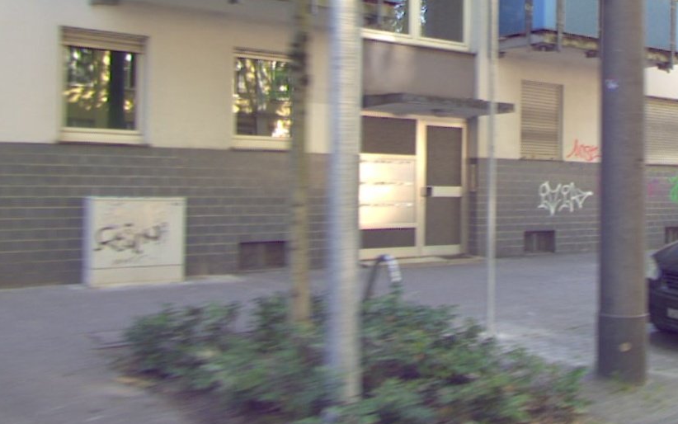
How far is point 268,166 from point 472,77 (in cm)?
408

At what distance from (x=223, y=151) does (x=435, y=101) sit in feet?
10.4

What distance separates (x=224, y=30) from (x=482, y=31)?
15.1 feet

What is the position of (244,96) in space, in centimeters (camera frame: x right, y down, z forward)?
(-160, -195, 1457)

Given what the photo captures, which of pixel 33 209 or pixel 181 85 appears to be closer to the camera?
pixel 33 209

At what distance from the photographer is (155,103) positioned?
430 inches

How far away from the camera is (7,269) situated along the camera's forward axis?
1014 cm

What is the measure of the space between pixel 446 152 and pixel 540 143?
1971 mm

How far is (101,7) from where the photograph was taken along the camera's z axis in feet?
34.5

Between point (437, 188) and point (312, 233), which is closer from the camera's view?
point (312, 233)

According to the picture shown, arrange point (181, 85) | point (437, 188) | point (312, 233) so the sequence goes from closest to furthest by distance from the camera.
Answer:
point (181, 85) < point (312, 233) < point (437, 188)

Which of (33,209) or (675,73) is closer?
(33,209)

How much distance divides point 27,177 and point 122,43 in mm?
1970

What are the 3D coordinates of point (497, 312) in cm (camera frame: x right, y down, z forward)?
(173, 105, 879)

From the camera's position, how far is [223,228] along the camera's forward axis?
37.5ft

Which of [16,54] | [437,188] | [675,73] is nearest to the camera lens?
[16,54]

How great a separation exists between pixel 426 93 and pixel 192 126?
3315mm

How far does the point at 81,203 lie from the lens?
34.5 feet

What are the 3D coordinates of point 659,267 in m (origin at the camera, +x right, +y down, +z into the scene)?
(3.04, 0.52, 7.49)

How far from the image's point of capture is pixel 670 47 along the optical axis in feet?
46.7

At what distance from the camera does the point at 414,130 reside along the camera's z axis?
1334cm

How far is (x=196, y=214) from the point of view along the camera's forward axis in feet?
36.9

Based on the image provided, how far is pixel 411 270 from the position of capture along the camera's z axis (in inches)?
464
